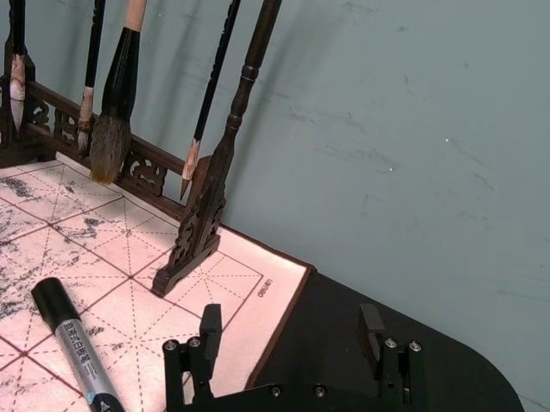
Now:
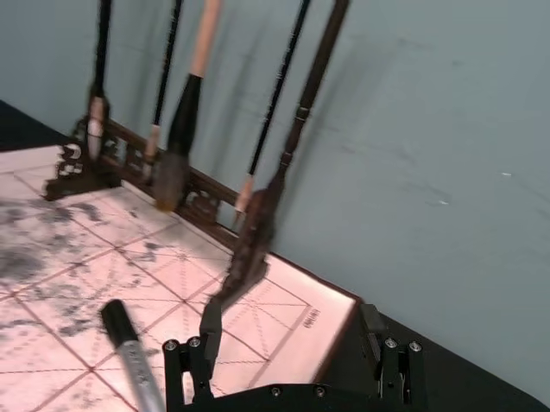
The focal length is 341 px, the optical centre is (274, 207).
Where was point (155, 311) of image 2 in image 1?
[98, 288]
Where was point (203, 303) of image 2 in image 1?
[151, 278]
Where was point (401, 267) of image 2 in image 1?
[350, 234]
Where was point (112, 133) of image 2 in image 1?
[39, 98]
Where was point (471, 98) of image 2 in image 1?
[415, 65]
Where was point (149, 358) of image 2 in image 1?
[92, 337]
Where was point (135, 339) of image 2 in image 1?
[76, 318]
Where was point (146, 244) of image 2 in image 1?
[85, 220]
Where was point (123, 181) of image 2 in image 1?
[57, 155]
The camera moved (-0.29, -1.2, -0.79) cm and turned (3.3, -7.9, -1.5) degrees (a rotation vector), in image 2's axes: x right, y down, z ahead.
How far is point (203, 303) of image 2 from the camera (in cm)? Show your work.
Match in image 1: (151, 278)
Lens distortion: small
Corrected for the turn = (151, 278) rotated by (-3.3, 7.9, 1.5) degrees = (199, 293)
Shift in y = 293 - 303 = -10 px
Pixels from centre = 293 - 207 = 86 px
Depth = (focal length · move down - pixels from centre · move ahead) / shift = (341 · (-1.2) - 86 · (-0.79)) / (-10) = (-409.2 - (-67.94)) / (-10) = -341.26 / (-10) = 34.1 cm
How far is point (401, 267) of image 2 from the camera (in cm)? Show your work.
Match in image 1: (350, 234)
Lens distortion: small
Corrected for the turn = (350, 234) rotated by (-3.3, 7.9, 1.5) degrees = (401, 258)
Shift in y = 258 - 267 = -9 px, too small to triangulate
Depth ≈ 40.6 cm
